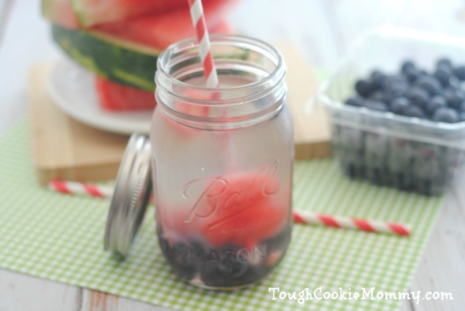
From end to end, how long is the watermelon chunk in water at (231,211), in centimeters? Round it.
6 cm.
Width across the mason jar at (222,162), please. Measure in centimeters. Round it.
7 cm.
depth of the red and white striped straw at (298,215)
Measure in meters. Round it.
0.59 m.
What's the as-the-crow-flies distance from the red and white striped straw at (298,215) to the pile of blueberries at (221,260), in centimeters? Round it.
8 cm.
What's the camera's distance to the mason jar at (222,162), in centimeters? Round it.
50 cm.
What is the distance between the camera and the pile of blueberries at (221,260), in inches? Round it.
20 in.
